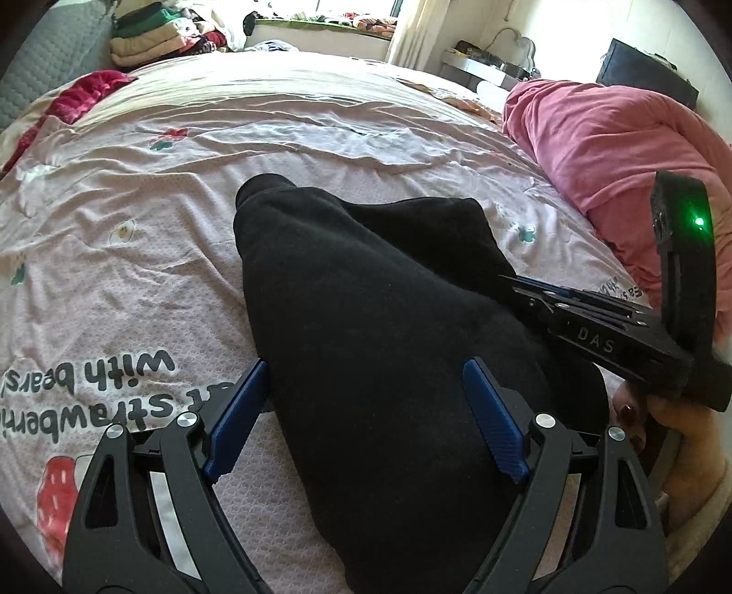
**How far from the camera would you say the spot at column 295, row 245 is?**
approximately 139mm

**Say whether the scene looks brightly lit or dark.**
brightly lit, with daylight from the window

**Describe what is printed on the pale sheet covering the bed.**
dark lettering, strawberries and small motifs

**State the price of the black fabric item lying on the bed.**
I can't tell its price from the photo.

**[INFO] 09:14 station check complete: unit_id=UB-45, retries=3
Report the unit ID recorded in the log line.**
UB-45

